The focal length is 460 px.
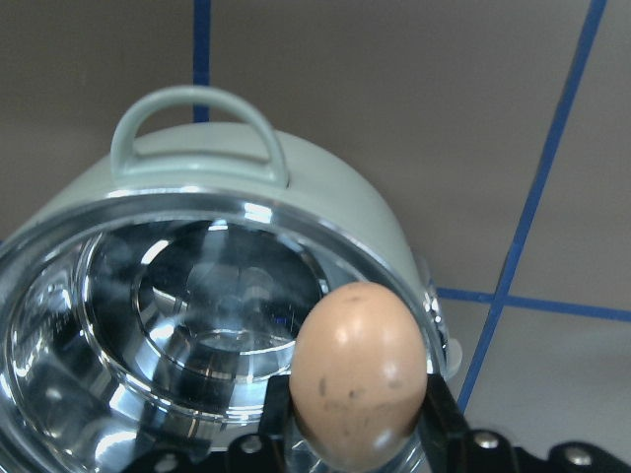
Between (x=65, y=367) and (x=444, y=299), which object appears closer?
(x=65, y=367)

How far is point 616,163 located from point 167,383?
0.333m

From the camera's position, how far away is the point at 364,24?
26.4cm

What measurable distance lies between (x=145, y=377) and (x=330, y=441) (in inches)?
8.05

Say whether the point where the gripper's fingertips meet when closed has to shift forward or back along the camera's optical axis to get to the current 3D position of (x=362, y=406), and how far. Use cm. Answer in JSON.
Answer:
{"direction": "back", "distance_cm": 3.1}

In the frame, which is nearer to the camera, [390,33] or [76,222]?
[76,222]

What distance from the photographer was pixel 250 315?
1.044 feet

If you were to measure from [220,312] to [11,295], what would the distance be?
0.447 feet

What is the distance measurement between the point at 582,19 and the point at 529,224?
0.131m

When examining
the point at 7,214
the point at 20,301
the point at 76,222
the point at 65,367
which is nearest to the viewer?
the point at 76,222

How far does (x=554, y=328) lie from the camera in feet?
1.184

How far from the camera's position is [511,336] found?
1.194 ft

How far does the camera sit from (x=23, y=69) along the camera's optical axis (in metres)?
0.274

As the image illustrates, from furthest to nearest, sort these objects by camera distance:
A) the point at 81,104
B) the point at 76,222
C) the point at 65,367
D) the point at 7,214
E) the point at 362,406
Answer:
the point at 7,214 > the point at 81,104 > the point at 65,367 > the point at 76,222 > the point at 362,406

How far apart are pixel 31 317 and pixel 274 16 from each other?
21.0 centimetres

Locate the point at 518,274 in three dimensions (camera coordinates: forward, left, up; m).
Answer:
(0.339, -0.147, -0.029)

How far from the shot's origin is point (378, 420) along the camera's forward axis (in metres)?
0.130

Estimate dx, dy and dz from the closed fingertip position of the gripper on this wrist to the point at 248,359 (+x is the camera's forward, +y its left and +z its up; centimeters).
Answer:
(16.4, 6.2, -2.9)

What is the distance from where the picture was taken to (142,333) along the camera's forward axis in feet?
0.996

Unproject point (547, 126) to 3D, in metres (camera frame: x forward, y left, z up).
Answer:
(0.291, -0.146, 0.070)

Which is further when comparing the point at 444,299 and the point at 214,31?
the point at 444,299

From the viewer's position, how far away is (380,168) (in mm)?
301

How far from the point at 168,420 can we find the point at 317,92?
0.749ft

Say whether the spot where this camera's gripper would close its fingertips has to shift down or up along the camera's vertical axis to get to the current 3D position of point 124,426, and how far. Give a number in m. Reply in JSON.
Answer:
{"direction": "down", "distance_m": 0.056}

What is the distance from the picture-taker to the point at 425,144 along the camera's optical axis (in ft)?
0.967

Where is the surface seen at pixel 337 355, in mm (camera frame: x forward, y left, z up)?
(134, -5, -35)

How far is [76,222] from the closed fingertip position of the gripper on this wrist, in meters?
0.128
